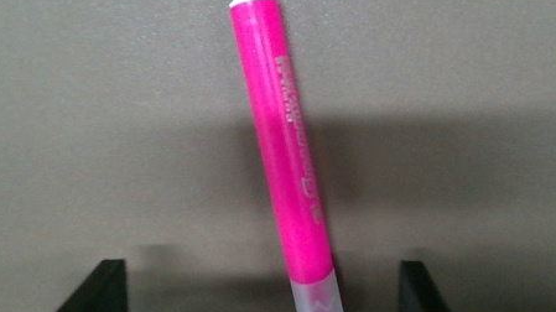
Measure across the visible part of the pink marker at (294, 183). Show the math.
True size ≈ 1.5 cm
Endpoints: (268, 189), (314, 179)
Size in pixels = √((314 − 268)² + (189 − 179)²) = 47 px
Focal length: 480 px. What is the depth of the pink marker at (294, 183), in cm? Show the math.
Depth = focal length × true size / size in pixels = 480 × 1.5 / 47 = 15.3 cm
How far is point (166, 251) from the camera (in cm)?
16.4
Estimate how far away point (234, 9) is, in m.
0.15
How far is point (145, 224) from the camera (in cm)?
16.3
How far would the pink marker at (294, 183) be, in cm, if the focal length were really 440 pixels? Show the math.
Depth = focal length × true size / size in pixels = 440 × 1.5 / 47 = 14.0 cm
